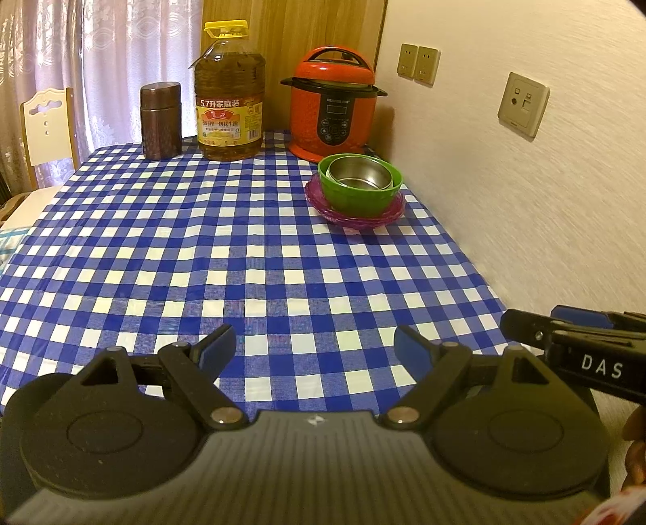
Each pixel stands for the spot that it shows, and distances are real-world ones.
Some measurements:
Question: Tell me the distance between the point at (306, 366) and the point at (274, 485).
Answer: ~0.291 meters.

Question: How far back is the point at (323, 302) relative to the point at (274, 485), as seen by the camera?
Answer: ~0.355 meters.

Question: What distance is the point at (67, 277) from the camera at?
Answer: ~0.354 meters.

